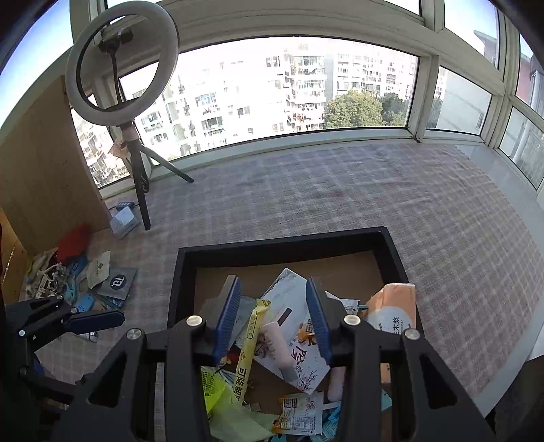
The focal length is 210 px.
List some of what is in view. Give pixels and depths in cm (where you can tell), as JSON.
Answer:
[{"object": "tripod", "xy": [135, 169], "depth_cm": 34.6}, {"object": "pink tube", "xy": [275, 343], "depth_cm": 19.8}, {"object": "wooden board", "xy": [40, 169]}, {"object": "tray", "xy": [272, 243], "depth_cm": 29.5}]

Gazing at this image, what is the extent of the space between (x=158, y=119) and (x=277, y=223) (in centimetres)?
40.3

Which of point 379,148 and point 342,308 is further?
point 379,148

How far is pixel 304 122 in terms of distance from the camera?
1.738 ft

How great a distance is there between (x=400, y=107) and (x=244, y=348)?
2.530ft

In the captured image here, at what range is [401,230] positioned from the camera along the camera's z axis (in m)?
0.344

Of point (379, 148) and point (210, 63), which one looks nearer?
point (210, 63)

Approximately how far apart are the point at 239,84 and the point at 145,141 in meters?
0.287

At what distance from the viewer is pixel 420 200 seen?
1.275ft

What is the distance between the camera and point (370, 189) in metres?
0.418

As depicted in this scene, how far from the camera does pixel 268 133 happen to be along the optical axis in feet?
1.753

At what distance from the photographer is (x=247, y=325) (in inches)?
8.74

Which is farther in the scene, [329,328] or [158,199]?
[158,199]

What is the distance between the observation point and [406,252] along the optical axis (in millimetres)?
313

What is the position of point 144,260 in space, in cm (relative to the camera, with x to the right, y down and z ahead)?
(-24.7, 6.5, 34.6)

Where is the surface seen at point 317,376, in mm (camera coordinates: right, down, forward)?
(49, 165, 184)

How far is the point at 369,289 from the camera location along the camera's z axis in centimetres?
28.1

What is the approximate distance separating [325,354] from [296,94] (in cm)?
55.6
